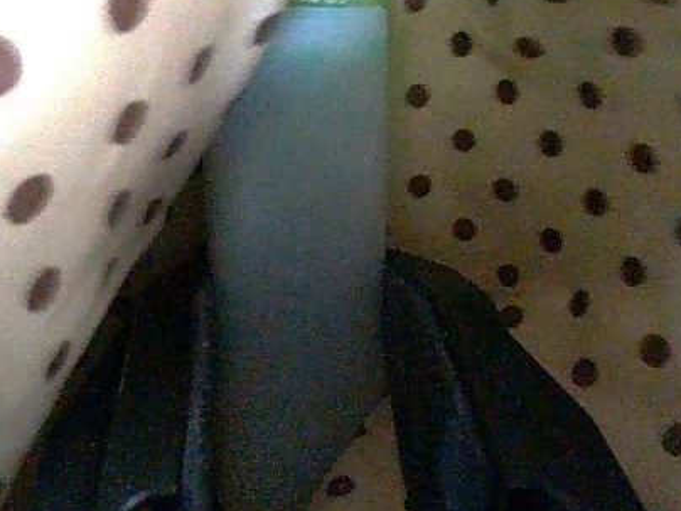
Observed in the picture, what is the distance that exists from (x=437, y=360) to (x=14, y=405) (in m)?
0.04

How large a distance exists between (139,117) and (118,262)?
1.9cm

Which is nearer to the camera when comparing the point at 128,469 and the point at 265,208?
the point at 128,469

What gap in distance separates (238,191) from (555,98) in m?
0.04

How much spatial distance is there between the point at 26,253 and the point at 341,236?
0.129 ft

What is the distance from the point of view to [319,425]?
9.3 centimetres

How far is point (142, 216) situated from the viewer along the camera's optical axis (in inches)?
2.95

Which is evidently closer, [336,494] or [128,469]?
[128,469]

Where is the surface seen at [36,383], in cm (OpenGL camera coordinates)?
(-3.2, -1.4, -6.8)

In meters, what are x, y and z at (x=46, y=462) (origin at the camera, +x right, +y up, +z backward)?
(-0.028, -0.020, -0.061)

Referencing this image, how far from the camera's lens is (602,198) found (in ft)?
0.30

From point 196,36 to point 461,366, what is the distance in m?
0.04

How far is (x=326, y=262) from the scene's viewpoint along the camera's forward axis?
86 mm

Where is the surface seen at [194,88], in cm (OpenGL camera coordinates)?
(-1.5, 1.8, -6.8)

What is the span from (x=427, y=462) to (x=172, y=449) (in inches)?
1.16

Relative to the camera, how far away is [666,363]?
8.8 cm

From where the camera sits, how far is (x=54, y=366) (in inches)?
2.74

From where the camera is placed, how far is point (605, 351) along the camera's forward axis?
0.09 meters

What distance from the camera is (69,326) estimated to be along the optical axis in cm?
6.9

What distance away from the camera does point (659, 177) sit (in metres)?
0.09

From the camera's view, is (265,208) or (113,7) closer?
(113,7)
